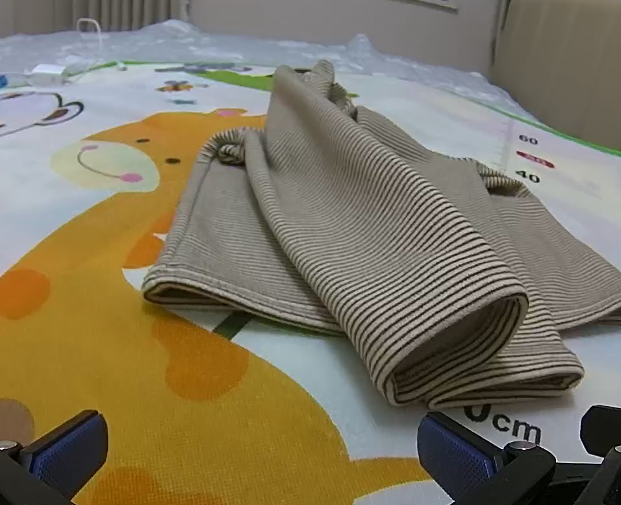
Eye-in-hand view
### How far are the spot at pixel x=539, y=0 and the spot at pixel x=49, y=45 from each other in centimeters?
134

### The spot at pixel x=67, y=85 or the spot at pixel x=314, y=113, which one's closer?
spot at pixel x=314, y=113

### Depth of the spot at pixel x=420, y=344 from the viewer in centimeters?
18

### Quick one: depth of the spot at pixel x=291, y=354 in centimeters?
22

